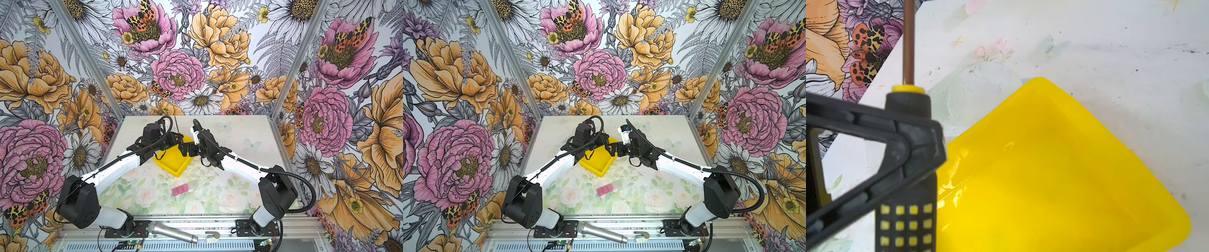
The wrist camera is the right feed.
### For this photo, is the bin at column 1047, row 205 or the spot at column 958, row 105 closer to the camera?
The bin at column 1047, row 205

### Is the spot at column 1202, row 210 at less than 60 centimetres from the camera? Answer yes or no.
Yes

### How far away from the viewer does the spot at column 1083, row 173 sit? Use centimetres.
29.1 centimetres

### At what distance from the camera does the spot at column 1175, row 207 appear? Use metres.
0.208 metres

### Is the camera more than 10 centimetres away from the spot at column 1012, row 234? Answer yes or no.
Yes

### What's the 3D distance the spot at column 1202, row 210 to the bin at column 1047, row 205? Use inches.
5.0 inches

